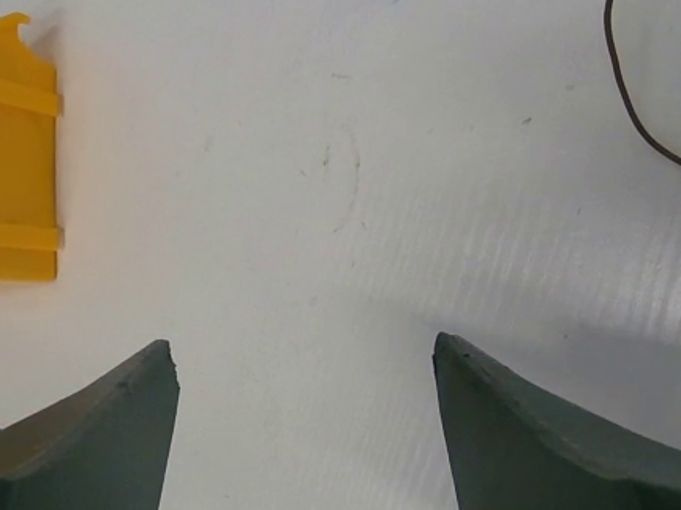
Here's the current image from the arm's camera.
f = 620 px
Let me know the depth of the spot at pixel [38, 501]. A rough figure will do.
I'd say 71 mm.

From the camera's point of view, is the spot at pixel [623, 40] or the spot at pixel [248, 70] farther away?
The more distant is the spot at pixel [248, 70].

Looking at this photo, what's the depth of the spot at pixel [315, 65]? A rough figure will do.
It's roughly 271 mm from the lens.

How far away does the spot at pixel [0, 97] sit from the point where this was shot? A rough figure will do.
The spot at pixel [0, 97] sits about 362 mm away.

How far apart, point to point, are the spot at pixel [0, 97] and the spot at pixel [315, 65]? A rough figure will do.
Around 213 mm.

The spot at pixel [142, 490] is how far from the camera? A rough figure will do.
It's 114 mm away.

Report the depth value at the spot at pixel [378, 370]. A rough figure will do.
Approximately 240 mm.

